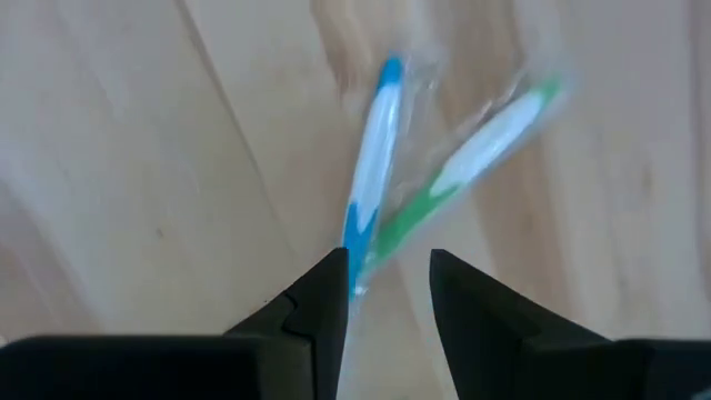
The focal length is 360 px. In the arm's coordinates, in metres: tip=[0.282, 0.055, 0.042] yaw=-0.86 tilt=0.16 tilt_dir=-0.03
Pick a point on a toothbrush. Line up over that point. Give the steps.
Toothbrush: pixel (371, 173)
Going straight down, the gripper lands at: (367, 214)
Gap right in the image ≈ 0.001 m
Gap up in the image ≈ 0.019 m
Image right, in the arm's axes = (cos(yaw), sin(yaw)) = (cos(-0.86), sin(-0.86)) = (0.652, -0.758)
Image up, in the arm's axes = (-sin(yaw), cos(yaw)) = (0.758, 0.652)
Move = gap right × image right + gap up × image up = 0.001 × (0.652, -0.758) + 0.019 × (0.758, 0.652) = (0.015, 0.012) m
Goal = tip + move = (0.282, 0.055) + (0.015, 0.012) = (0.297, 0.067) m
Distance to move = √(0.015² + 0.012²) = 0.019 m
Lined up to begin with (within 0.02 m)? 0.019 < 0.02, so yes
